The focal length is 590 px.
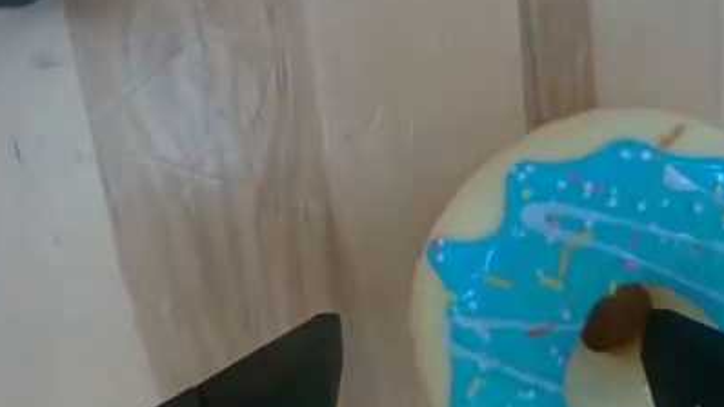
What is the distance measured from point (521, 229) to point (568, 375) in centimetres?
2.8

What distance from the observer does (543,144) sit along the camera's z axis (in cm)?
10.1

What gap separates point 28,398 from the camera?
0.138 meters

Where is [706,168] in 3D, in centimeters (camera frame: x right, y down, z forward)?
(5.9, -0.6, 9.4)

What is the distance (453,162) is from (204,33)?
0.056 metres

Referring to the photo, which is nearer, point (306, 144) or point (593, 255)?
point (593, 255)

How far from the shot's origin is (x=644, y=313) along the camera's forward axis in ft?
0.330

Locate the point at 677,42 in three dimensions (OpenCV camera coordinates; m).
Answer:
(0.067, -0.034, 0.118)

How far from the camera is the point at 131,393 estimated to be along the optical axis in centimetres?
13.7

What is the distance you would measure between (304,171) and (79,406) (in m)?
0.073

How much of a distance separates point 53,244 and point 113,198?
1.6cm

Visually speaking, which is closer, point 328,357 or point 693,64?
point 328,357

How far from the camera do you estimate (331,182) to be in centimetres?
12.7

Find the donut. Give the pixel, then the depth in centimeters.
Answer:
[524, 293], 10.0 centimeters

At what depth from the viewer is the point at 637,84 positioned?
120 millimetres

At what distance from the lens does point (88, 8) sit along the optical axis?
0.409ft

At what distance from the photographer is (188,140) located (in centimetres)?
12.7

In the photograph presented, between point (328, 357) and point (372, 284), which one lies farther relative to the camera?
point (372, 284)
